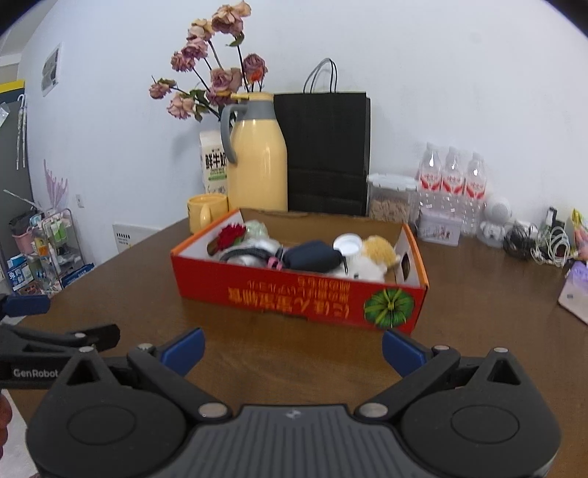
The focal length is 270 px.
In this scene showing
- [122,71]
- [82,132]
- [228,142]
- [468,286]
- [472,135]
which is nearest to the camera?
[468,286]

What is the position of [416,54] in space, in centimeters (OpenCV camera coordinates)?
(31.4, -54.3, 49.7)

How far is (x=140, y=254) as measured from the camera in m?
0.51

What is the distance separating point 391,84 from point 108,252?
158.1 cm

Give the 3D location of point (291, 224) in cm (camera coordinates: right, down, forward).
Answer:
(-0.5, -7.9, 52.3)

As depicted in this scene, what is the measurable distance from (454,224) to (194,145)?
84.2 cm

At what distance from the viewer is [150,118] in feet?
2.82

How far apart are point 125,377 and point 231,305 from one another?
28.4cm

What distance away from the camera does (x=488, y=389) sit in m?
0.06

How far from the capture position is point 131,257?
0.50 metres

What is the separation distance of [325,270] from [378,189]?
347 mm

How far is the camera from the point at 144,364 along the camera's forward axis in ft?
0.24

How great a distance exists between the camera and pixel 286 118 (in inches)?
24.26

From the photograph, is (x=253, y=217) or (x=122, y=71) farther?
(x=122, y=71)

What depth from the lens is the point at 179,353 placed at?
0.340ft

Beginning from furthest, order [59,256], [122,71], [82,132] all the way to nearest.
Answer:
[59,256], [82,132], [122,71]

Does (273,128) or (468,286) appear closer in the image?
(468,286)

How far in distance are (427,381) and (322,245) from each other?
323 millimetres

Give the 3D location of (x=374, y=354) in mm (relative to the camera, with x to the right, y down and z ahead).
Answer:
(89, 99, 284)

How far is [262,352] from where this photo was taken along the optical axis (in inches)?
11.35

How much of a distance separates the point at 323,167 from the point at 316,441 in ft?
2.12

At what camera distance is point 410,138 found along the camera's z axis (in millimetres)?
613

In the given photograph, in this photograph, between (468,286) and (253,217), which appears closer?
(468,286)
